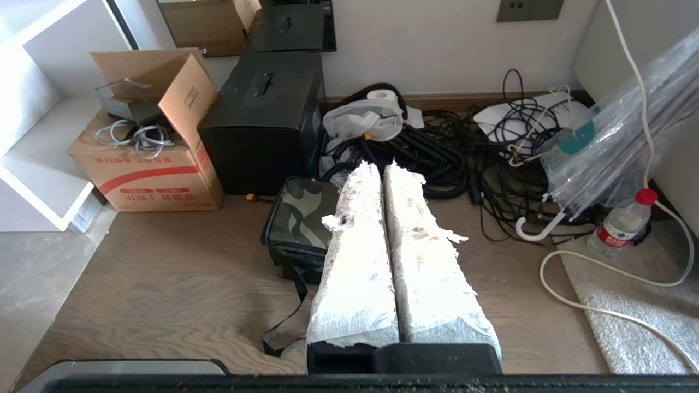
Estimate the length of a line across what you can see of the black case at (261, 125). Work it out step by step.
Actual size ≈ 43.3 cm
Edge pixels: (261, 53), (261, 194)
Size in pixels = 194 − 53 = 141 px
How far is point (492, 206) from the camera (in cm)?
94.5
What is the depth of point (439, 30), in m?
1.05
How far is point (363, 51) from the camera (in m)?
1.10
